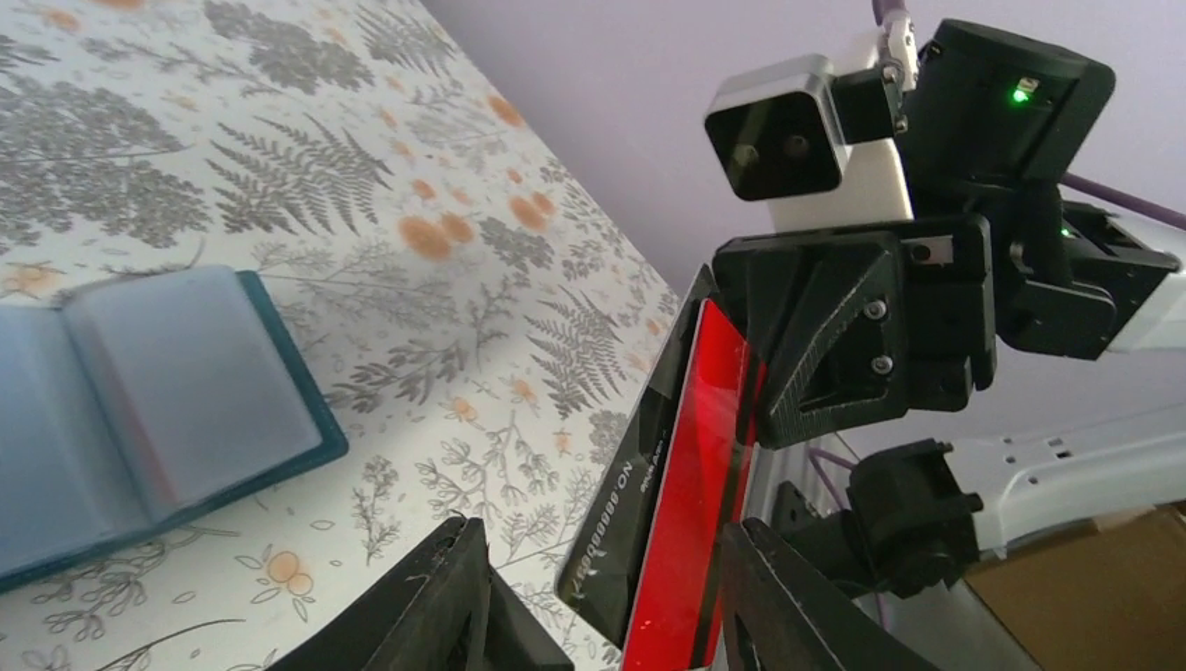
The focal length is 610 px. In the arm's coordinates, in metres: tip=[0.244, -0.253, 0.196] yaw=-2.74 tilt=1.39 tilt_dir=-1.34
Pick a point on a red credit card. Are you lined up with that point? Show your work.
Red credit card: at (673, 632)
Going straight down, the gripper lands at: (546, 590)
Gap right in the picture: about 0.042 m
Gap up in the picture: about 0.009 m (as if seen from straight overhead; perspective puts the point's pixel below the landing spot)
Picture right, in the arm's axes = (cos(yaw), sin(yaw)) = (cos(-2.74), sin(-2.74)) = (-0.920, -0.391)
Picture up, in the arm's axes = (-sin(yaw), cos(yaw)) = (0.391, -0.920)
Move = gap right * picture right + gap up * picture up = 0.042 * (-0.920, -0.391) + 0.009 * (0.391, -0.920) = (-0.035, -0.025) m
Target = tip + move = (0.244, -0.253) + (-0.035, -0.025) = (0.209, -0.278) m
Distance to move = sqrt((-0.035)^2 + (-0.025)^2) = 0.043 m
Lined up (within 0.02 m)? 0.043 >= 0.02, so no
